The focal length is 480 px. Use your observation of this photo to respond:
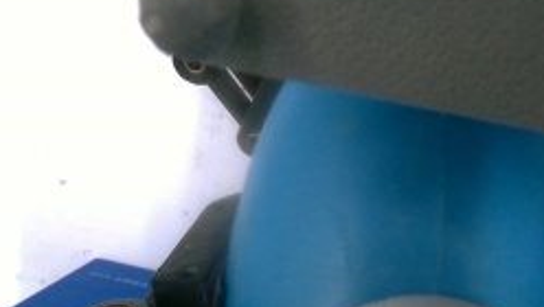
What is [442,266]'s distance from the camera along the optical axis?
0.196 feet

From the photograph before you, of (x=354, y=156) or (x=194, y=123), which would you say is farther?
(x=194, y=123)

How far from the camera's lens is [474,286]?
0.059 m

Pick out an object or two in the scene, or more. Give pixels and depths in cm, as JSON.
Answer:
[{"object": "blue bottle", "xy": [413, 218], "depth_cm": 6.2}]

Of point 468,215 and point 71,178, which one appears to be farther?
point 71,178

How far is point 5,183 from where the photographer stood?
0.415m

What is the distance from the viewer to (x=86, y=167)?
39.4 cm

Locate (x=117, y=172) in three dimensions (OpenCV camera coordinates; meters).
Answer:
(-0.118, 0.016, 0.389)

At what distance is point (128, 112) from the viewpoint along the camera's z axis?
0.377 meters

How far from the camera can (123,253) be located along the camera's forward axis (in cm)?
40.1

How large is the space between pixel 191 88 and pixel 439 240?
12.46 inches

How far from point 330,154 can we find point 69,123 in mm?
362

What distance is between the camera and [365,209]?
0.064 m

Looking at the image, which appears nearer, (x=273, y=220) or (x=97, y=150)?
(x=273, y=220)

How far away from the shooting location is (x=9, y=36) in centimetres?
38.9

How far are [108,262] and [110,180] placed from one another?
2.67 inches

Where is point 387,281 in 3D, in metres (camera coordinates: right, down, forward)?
(0.015, 0.017, 0.061)

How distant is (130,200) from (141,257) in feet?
0.158
